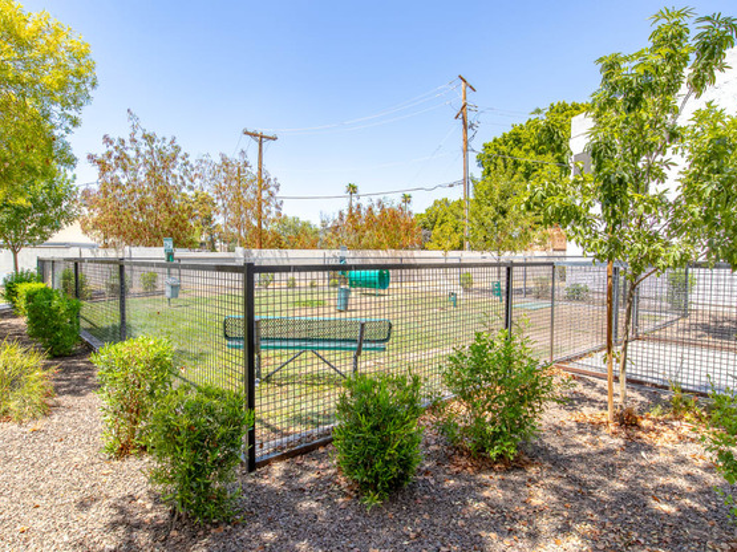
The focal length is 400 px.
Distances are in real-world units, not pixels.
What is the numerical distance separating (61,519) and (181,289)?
1.97m

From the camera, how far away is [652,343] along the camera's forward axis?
6367 millimetres

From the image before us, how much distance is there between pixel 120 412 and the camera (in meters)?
3.12

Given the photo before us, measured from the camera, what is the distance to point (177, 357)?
12.2 ft

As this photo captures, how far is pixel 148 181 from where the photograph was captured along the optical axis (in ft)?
76.4

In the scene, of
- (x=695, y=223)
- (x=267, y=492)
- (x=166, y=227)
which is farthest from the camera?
(x=166, y=227)

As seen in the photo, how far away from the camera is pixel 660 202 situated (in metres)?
3.53

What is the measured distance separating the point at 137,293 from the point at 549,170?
16.5 feet

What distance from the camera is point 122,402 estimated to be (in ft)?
10.0

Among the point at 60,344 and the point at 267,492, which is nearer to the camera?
the point at 267,492

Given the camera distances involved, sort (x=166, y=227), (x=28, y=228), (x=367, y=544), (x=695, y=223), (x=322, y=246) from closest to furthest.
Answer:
(x=367, y=544)
(x=695, y=223)
(x=28, y=228)
(x=166, y=227)
(x=322, y=246)

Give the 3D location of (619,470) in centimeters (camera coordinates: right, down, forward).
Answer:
(187, 146, 314)

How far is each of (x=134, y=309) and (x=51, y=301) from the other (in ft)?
6.29

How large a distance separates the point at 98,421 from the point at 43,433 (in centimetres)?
43

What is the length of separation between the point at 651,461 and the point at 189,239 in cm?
2698

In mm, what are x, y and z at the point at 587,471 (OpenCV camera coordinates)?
(1623, 1460, 3109)

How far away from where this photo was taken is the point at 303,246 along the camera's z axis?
1239 inches

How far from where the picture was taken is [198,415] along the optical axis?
2.27m

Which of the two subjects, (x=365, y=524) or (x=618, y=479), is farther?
(x=618, y=479)

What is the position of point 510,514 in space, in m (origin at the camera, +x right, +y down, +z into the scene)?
(0.86, 1.46, 2.54)

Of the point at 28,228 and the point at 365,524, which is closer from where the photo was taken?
the point at 365,524

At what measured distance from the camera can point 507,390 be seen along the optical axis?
3.05 metres

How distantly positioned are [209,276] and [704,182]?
393cm
